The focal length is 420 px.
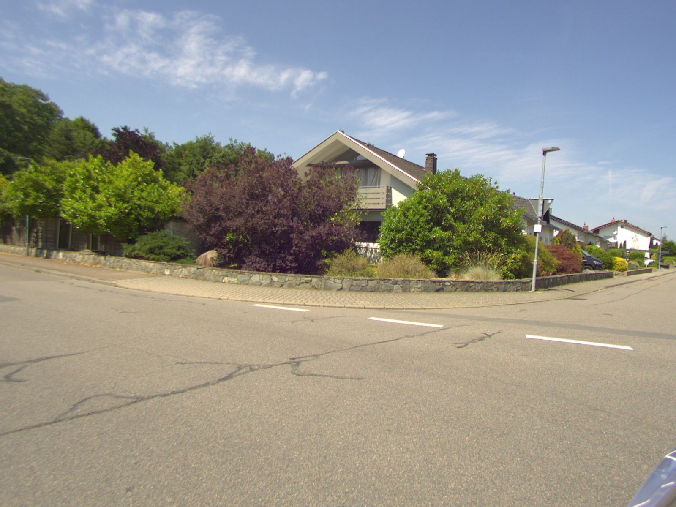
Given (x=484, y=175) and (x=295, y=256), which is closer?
(x=295, y=256)

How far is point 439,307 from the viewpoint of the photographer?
10.8m

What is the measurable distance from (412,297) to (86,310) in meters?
7.88

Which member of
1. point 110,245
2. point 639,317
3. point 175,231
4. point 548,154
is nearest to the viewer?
point 639,317

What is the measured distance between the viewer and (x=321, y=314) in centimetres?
856

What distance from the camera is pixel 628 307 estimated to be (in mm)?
11299

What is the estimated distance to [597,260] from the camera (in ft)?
97.6

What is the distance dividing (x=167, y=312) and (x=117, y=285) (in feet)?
18.1

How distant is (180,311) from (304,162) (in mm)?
18266

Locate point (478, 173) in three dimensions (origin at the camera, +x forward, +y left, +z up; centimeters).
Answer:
(1878, -632, 344)

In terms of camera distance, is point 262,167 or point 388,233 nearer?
point 262,167

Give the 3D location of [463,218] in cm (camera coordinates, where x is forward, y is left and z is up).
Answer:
(1750, -524, 142)

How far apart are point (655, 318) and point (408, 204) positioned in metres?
10.6

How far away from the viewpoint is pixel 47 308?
7976 mm

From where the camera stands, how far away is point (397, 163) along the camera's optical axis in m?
23.9

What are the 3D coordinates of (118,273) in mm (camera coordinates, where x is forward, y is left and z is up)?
(14750, 7688, -683)

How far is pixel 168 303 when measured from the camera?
9372 mm

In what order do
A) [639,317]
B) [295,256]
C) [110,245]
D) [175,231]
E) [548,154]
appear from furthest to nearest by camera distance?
[110,245] > [175,231] > [548,154] > [295,256] > [639,317]

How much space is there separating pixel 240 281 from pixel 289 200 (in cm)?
340

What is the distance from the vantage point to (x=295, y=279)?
12.7 metres

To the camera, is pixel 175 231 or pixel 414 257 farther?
pixel 175 231

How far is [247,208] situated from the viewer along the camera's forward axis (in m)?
13.9

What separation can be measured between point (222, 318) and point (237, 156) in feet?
24.1
